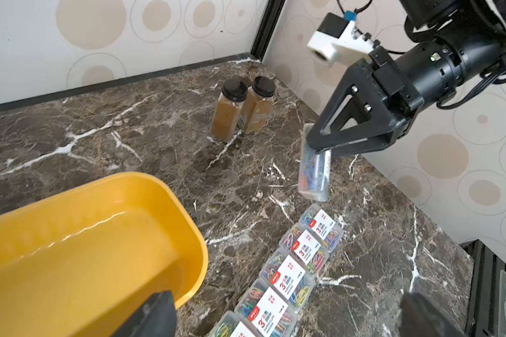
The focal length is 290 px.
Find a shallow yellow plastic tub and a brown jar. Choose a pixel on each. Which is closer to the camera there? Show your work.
Shallow yellow plastic tub: at (5, 299), depth ≈ 27.7 cm
Brown jar: at (257, 109), depth ≈ 53.0 cm
Comparison: 27.7 < 53.0
Closer: shallow yellow plastic tub
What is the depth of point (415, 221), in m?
0.615
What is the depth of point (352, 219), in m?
0.544
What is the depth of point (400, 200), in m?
0.642
